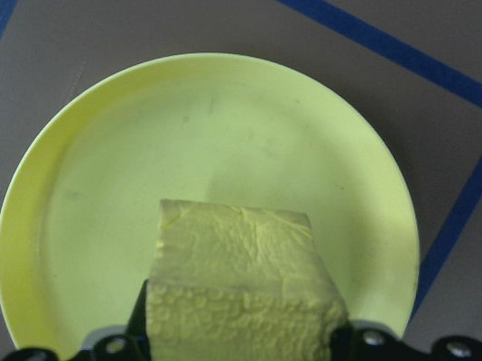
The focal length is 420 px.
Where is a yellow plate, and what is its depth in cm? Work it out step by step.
Position in the image: (218, 128)
Endpoints: (1, 214), (405, 186)
Size in the image = √((405 − 1)² + (214 − 186)²) = 405 px
Physical size ≈ 17.7 cm
Depth = focal length × physical size / size in the image = 420 × 17.7 / 405 = 18.4 cm
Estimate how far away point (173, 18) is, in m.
0.190
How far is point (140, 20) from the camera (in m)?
0.190
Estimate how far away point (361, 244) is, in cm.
19.6
